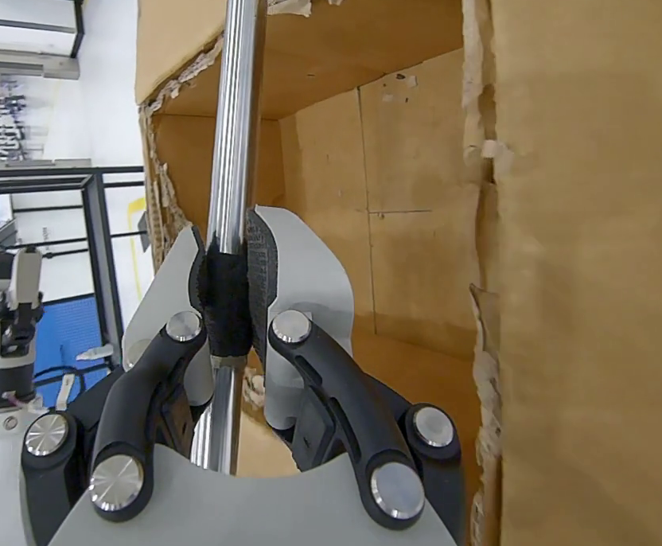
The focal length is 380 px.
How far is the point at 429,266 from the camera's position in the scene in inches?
12.15

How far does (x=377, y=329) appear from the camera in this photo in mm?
366

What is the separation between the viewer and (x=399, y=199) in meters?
0.313

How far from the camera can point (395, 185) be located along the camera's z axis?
0.312 m

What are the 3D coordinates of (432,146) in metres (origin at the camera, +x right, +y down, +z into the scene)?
(0.071, -0.089, 0.279)

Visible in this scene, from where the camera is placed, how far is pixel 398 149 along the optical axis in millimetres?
301

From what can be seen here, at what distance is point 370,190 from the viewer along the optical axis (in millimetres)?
333

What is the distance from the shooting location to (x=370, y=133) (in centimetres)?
31.8

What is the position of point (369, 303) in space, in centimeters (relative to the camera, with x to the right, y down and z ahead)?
(3.1, 3.0, 36.5)

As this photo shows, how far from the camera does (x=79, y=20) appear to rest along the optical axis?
3532 mm

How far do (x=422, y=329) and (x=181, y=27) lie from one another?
28.2cm

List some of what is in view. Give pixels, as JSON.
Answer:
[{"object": "rod", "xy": [236, 118]}, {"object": "box", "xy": [617, 135]}]
